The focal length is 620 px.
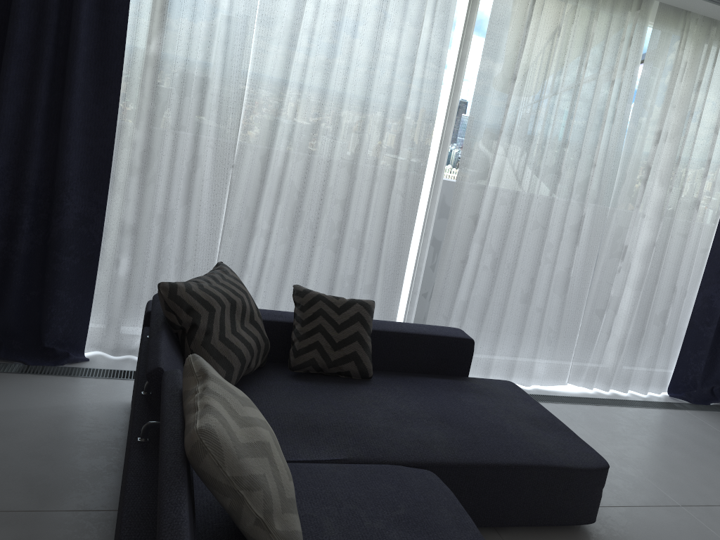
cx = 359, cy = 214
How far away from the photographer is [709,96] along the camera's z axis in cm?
414

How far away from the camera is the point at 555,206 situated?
156 inches

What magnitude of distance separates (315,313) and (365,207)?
93 centimetres

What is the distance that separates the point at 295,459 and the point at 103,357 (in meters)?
1.67

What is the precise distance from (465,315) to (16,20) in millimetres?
2870

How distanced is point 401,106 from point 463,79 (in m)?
0.47

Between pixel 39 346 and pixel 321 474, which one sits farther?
pixel 39 346

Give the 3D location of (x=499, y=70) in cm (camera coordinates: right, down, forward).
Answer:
(83, -85, 368)

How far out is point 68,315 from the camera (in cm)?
318

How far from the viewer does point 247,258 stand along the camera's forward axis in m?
3.41

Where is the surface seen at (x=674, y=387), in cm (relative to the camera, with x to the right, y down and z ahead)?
(228, 125, 449)

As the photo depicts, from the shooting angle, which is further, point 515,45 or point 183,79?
point 515,45

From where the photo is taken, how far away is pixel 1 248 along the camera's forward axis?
304cm

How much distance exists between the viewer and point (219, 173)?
3.32m

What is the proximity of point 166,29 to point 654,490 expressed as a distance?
10.8 ft

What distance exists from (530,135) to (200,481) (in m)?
2.71

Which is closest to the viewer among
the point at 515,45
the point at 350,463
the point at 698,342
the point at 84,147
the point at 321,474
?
the point at 321,474

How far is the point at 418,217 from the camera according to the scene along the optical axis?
382cm

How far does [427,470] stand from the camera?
2.26 meters

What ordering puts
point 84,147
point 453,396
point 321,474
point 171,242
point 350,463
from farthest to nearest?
point 171,242, point 84,147, point 453,396, point 350,463, point 321,474

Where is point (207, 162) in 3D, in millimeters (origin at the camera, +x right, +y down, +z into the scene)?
(-813, -277, 3319)

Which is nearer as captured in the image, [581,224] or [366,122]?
[366,122]

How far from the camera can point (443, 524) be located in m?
1.89
